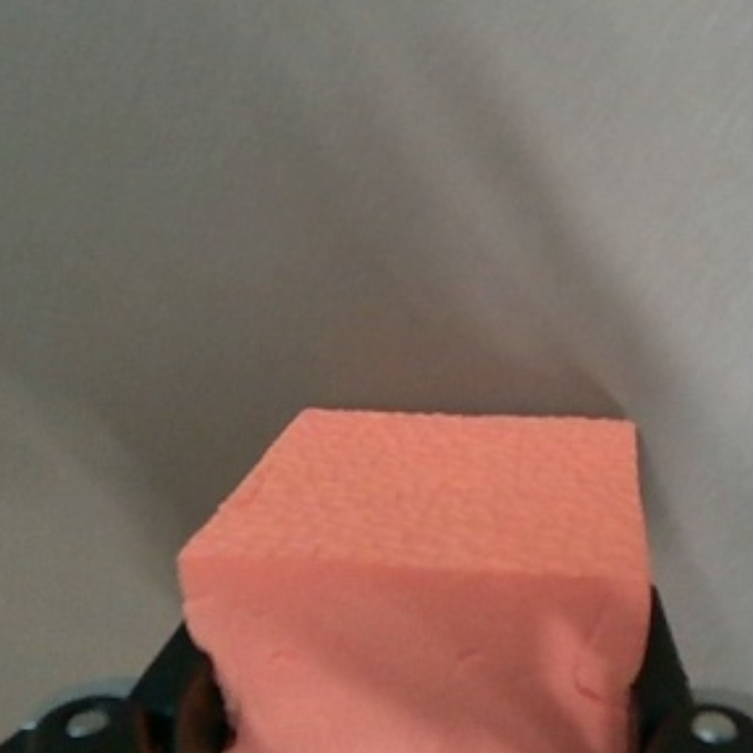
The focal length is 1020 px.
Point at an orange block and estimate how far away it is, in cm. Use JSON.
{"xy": [421, 589], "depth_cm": 12.7}
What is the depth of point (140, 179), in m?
0.177
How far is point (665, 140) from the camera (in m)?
0.167
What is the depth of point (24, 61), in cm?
17.5
